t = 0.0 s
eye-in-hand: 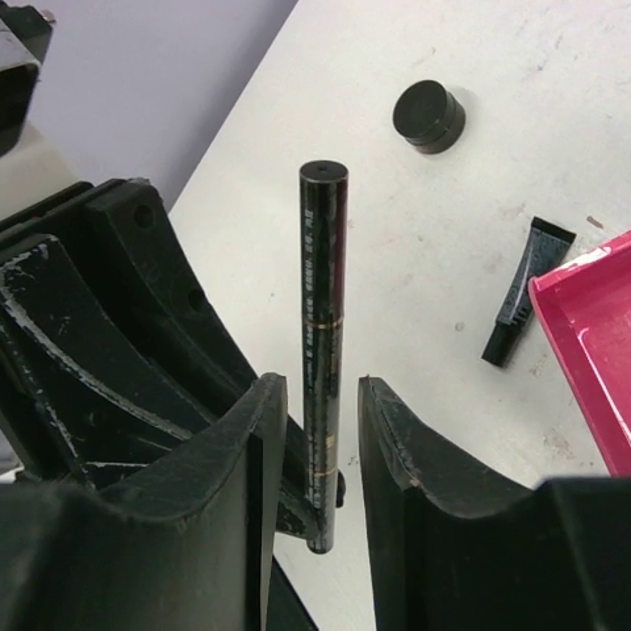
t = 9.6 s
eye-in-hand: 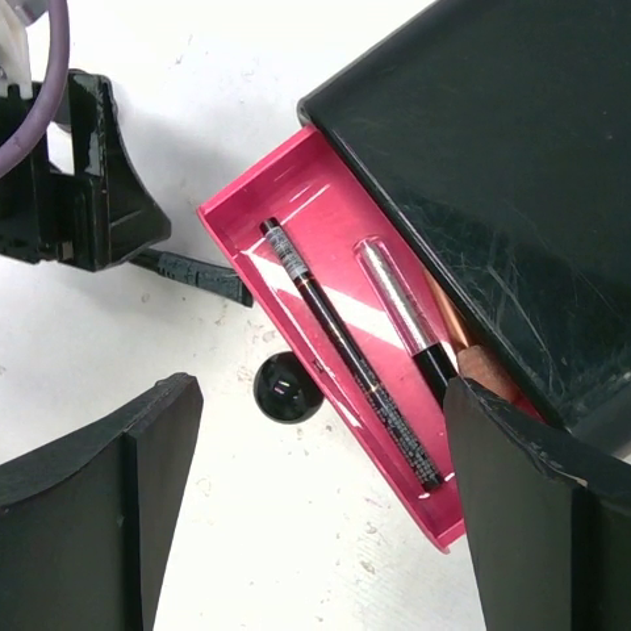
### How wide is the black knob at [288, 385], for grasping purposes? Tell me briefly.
The breadth of the black knob at [288, 385] is about 25 millimeters.

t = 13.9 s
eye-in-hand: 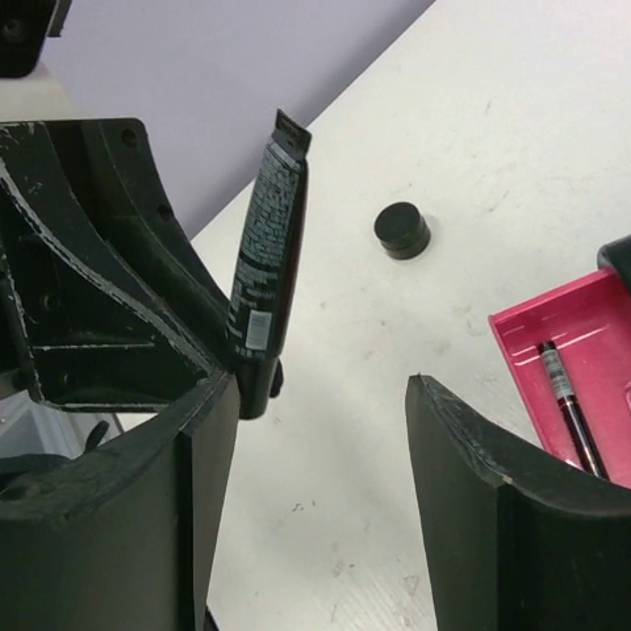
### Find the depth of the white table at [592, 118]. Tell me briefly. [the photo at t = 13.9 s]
The distance from the camera to the white table at [592, 118] is 523 millimeters.

